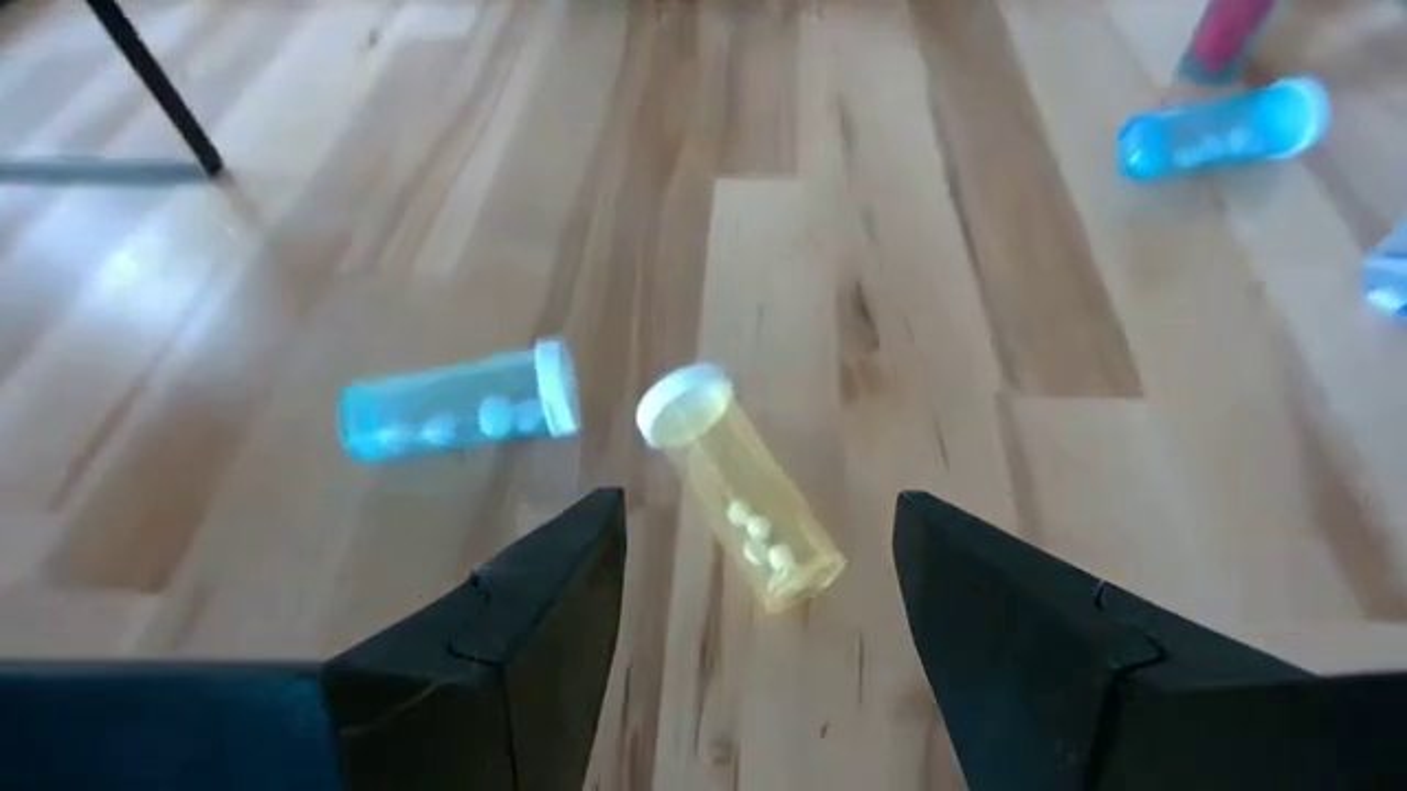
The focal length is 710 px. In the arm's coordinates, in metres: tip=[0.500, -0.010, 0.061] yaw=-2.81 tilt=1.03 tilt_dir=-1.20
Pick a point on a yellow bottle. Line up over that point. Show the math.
Yellow bottle: at (741, 488)
Spot straight below the gripper: (770, 674)
Offset right in the image ≈ -0.005 m
Offset up in the image ≈ 0.048 m
Image right, in the arm's axes = (cos(yaw), sin(yaw)) = (cos(-2.81), sin(-2.81)) = (-0.946, -0.326)
Image up, in the arm's axes = (-sin(yaw), cos(yaw)) = (0.326, -0.946)
Move = offset right · image right + offset up · image up = -0.005 · (-0.946, -0.326) + 0.048 · (0.326, -0.946) = (0.020, -0.044) m
Goal = tip + move = (0.500, -0.010) + (0.020, -0.044) = (0.520, -0.054) m
Distance to move = √(0.020² + (-0.044)²) = 0.048 m
Lined up already (within 0.02 m)? 0.048 ≥ 0.02, so no
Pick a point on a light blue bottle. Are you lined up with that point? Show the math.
Light blue bottle: at (458, 407)
Spot straight below the gripper: (770, 674)
Offset right in the image ≈ -0.084 m
Offset up in the image ≈ 0.070 m
Image right, in the arm's axes = (cos(yaw), sin(yaw)) = (cos(-2.81), sin(-2.81)) = (-0.946, -0.326)
Image up, in the arm's axes = (-sin(yaw), cos(yaw)) = (0.326, -0.946)
Move = offset right · image right + offset up · image up = -0.084 · (-0.946, -0.326) + 0.070 · (0.326, -0.946) = (0.102, -0.039) m
Goal = tip + move = (0.500, -0.010) + (0.102, -0.039) = (0.602, -0.049) m
Distance to move = √(0.102² + (-0.039)²) = 0.109 m
Lined up (within 0.02 m)? 0.109 ≥ 0.02, so no
